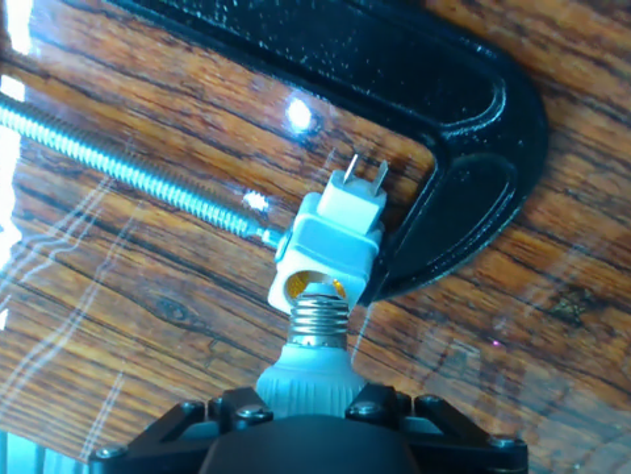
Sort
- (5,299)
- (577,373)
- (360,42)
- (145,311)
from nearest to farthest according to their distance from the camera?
(360,42) → (577,373) → (145,311) → (5,299)

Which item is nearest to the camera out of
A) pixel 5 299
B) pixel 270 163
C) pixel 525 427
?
pixel 270 163

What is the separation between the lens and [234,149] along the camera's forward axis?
11.32 inches

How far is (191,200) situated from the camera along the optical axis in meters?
0.289

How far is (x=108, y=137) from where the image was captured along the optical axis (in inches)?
12.06

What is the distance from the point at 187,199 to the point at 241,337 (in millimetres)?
157

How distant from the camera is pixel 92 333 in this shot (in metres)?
0.479

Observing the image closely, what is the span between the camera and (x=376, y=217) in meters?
0.270

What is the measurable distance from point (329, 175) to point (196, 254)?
0.386 ft

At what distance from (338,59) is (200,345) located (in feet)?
0.923

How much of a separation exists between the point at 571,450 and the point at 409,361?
131 millimetres

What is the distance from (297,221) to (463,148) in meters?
0.082

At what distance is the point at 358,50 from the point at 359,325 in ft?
0.634

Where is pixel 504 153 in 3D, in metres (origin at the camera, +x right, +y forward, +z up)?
(0.073, 0.229, 0.032)

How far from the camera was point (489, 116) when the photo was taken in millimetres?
220

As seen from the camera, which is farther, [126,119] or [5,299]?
[5,299]

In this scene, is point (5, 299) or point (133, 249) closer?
point (133, 249)

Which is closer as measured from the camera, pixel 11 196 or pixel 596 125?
pixel 596 125

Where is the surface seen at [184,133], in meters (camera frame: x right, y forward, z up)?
(-0.064, 0.289, 0.050)

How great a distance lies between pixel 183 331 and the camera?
0.433 metres

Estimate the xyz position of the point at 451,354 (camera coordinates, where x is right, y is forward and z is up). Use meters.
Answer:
(0.083, 0.361, -0.071)

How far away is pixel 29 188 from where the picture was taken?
36.0cm

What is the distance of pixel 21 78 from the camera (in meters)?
0.293
